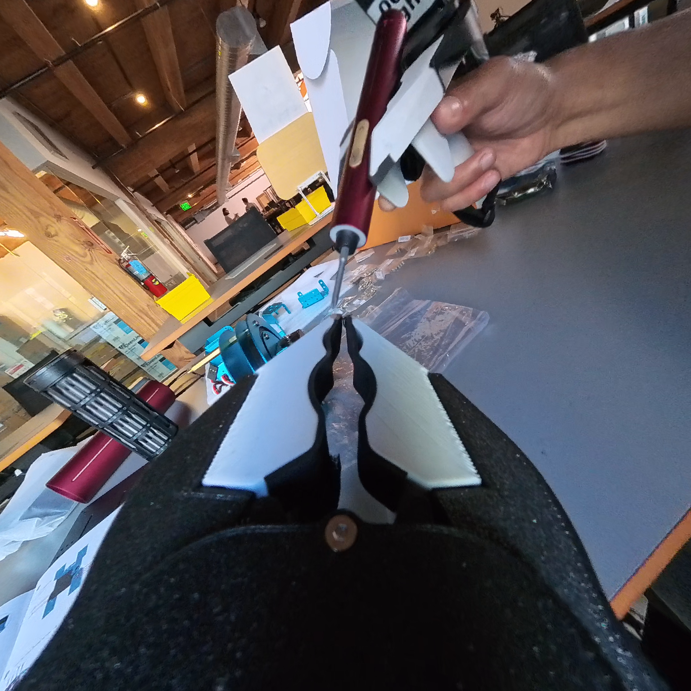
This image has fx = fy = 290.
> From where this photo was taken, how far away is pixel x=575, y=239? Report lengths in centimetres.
approx. 28.3 centimetres
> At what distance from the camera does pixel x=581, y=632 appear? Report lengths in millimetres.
approx. 41 millimetres
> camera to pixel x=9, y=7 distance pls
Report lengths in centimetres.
approx. 231.0 centimetres
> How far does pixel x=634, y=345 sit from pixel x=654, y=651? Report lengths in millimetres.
approx. 247 millimetres
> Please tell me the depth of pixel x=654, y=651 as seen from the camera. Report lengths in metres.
approx. 0.224 metres
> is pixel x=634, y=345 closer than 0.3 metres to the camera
yes
